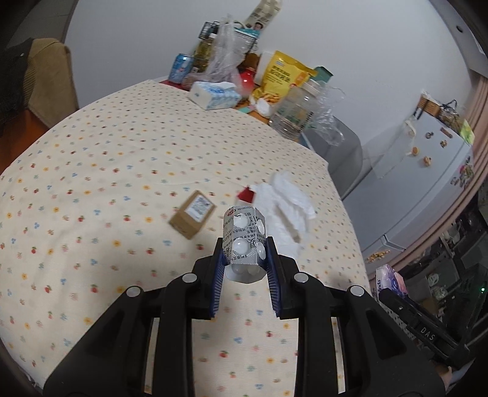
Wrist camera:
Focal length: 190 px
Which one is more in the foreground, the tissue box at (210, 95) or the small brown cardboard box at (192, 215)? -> the small brown cardboard box
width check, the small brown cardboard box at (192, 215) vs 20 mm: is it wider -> yes
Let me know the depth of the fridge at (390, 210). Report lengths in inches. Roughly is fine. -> 37 in
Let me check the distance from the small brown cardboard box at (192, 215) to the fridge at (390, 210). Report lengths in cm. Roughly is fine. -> 126 cm
